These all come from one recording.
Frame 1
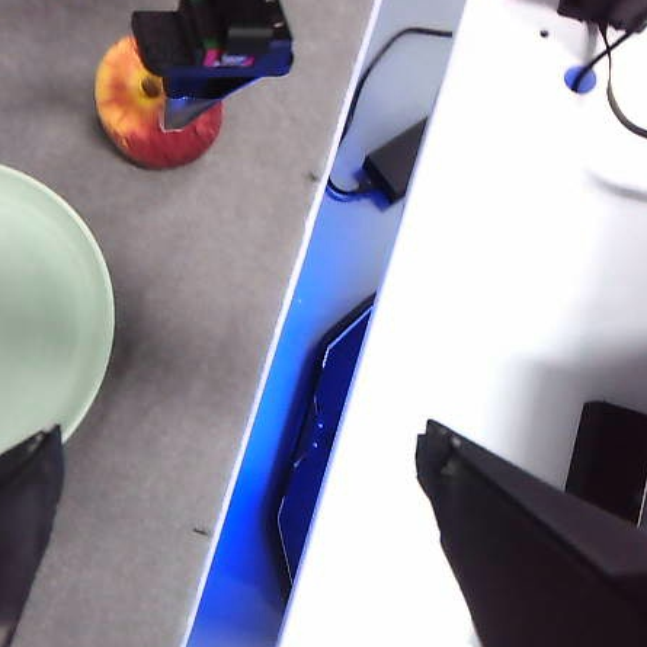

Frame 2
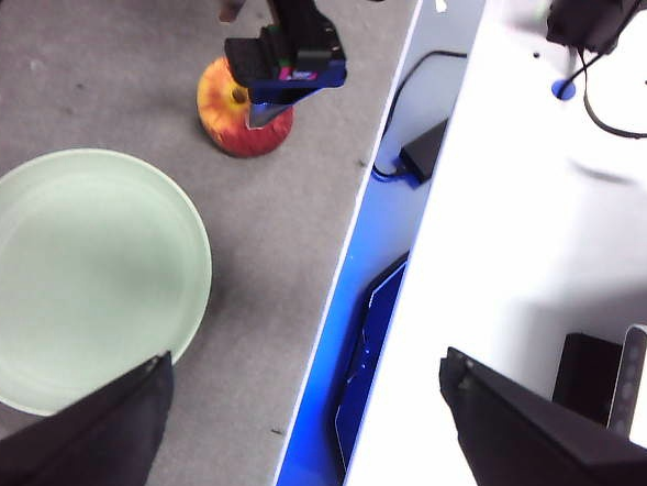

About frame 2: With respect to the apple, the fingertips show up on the right side of the frame.
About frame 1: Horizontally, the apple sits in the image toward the left.
